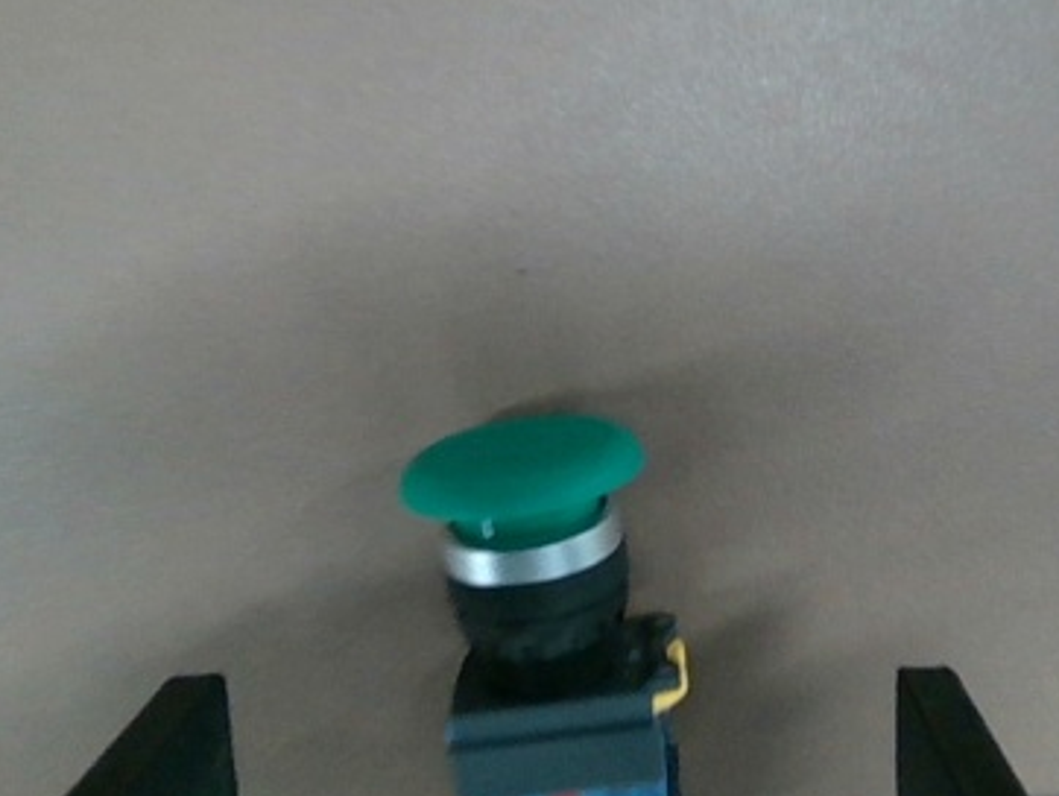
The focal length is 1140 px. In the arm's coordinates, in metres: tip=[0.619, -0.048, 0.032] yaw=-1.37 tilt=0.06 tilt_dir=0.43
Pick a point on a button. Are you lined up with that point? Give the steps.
Button: at (551, 741)
Going straight down, the gripper lands at: (574, 631)
Gap right in the image ≈ -0.003 m
Gap up in the image ≈ -0.017 m
Image right, in the arm's axes = (cos(yaw), sin(yaw)) = (cos(-1.37), sin(-1.37)) = (0.199, -0.980)
Image up, in the arm's axes = (-sin(yaw), cos(yaw)) = (0.980, 0.199)
Move = gap right × image right + gap up × image up = -0.003 × (0.199, -0.980) + (-0.017) × (0.980, 0.199) = (-0.017, 0.000) m
New position = tip + move = (0.619, -0.048) + (-0.017, 0.000) = (0.602, -0.048) m
Distance to move = √((-0.017)² + 0.000²) = 0.017 m
Lined up (within 0.02 m)? 0.017 < 0.02, so yes
